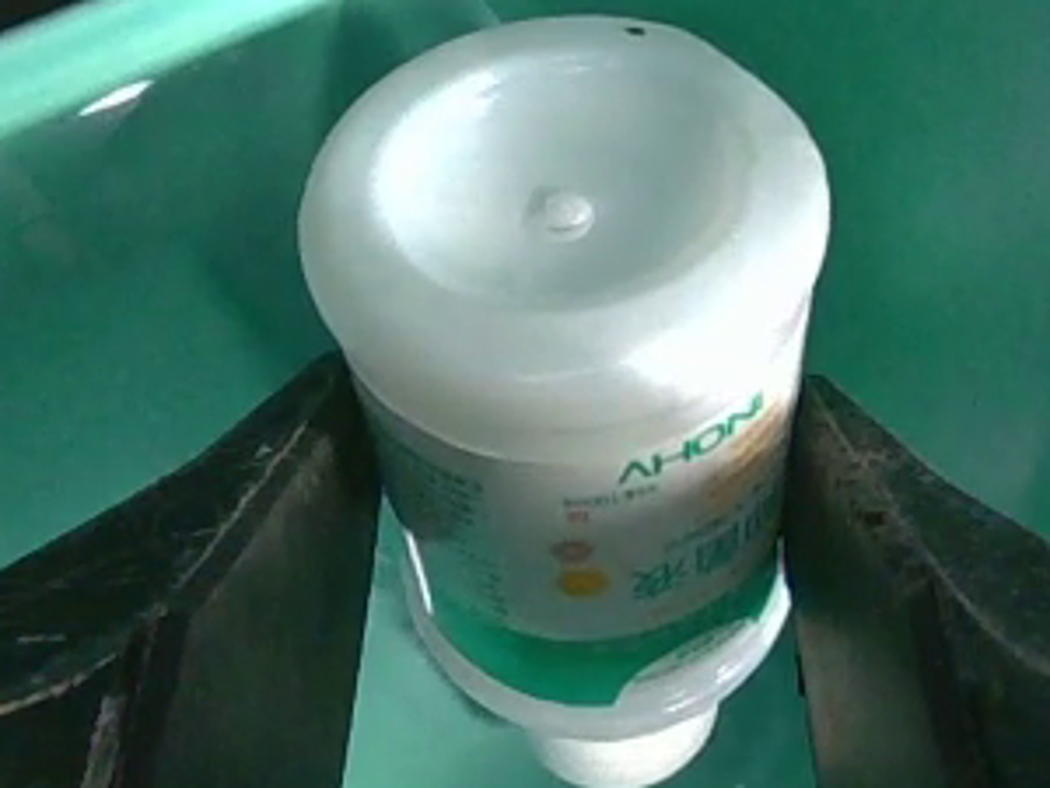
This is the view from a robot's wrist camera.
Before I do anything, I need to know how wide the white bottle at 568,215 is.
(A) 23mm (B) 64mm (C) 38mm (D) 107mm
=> C
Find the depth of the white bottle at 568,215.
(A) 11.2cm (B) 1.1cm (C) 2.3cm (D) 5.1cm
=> A
